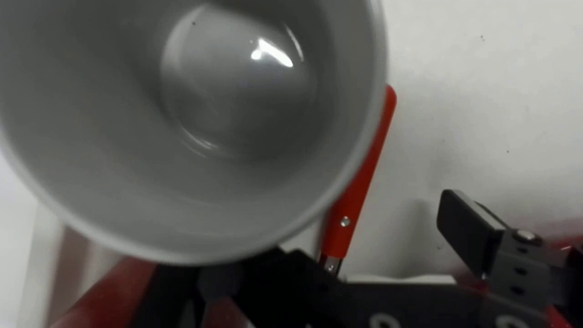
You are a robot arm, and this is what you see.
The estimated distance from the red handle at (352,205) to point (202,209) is 8.8 centimetres.
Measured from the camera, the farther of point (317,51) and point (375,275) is point (375,275).
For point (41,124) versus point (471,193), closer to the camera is point (41,124).
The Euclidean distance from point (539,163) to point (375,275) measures 10.1 centimetres.
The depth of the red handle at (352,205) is 16.4 centimetres.
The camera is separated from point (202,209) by 9.7 centimetres.
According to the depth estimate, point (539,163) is 17.0 centimetres from the camera.
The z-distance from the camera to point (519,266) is 9.4 centimetres.
